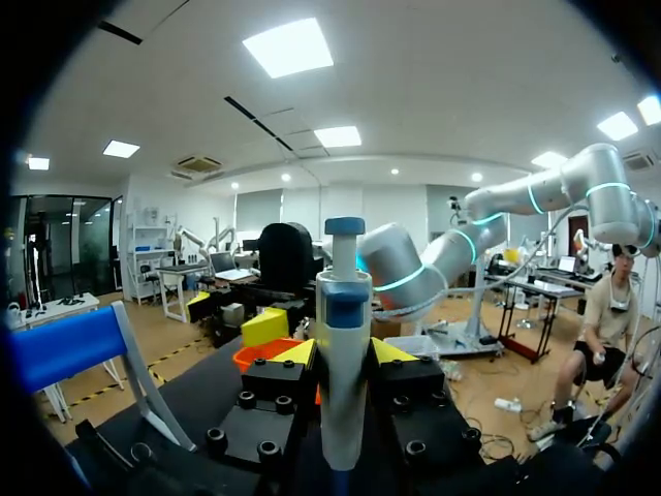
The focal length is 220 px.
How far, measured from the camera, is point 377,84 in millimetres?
1592

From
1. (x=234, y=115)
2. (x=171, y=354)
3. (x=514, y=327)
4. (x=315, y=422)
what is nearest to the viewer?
(x=315, y=422)

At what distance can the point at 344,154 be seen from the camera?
3584 millimetres

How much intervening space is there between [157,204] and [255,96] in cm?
358.5

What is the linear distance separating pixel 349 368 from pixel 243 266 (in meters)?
5.68

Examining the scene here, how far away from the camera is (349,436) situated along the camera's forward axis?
108 mm

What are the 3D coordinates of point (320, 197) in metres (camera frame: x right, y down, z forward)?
(-0.515, -1.533, 5.418)

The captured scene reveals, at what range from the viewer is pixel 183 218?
13.786ft

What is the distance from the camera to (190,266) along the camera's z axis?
9.112 ft

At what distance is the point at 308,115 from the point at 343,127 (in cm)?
51.3

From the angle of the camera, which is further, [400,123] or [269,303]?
[400,123]

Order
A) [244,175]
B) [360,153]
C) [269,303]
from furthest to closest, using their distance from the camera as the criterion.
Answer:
[244,175], [360,153], [269,303]

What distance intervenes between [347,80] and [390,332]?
8.326 ft

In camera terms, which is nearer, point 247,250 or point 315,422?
point 315,422

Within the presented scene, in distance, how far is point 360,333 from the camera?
0.340 ft

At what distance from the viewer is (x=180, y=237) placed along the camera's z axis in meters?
2.19

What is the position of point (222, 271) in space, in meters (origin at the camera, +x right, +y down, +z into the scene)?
(-1.258, 0.139, 2.090)

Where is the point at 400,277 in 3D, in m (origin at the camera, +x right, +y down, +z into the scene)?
(0.099, 0.032, 0.359)

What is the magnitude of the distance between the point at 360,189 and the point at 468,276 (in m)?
3.32

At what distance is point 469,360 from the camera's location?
1680 millimetres

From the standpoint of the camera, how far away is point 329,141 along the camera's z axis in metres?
2.91

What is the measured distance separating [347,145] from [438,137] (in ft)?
4.55

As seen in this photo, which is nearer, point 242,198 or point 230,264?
point 230,264
